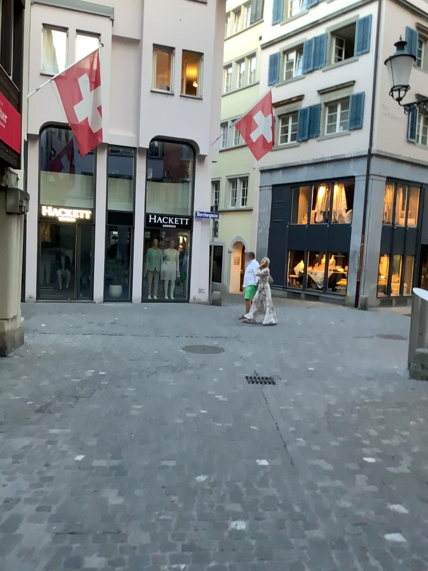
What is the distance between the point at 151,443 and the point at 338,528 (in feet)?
5.27

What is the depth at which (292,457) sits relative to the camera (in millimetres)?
3611

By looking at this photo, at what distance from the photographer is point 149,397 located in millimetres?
4965

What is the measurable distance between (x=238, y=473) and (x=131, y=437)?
1005 millimetres

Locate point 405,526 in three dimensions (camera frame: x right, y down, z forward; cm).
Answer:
(108, 139, 266)

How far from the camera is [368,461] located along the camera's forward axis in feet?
11.8

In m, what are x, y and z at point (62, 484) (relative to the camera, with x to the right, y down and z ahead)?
(-0.93, 1.26, 2.92)

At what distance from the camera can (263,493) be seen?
2.98 meters

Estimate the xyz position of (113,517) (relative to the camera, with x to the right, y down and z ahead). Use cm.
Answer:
(-54, 129, 257)

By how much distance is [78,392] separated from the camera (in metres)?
4.99

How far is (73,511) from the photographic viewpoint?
2.61m

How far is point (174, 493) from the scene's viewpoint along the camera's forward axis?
2.89m

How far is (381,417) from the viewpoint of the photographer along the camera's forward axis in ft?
15.4

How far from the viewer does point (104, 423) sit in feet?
13.4
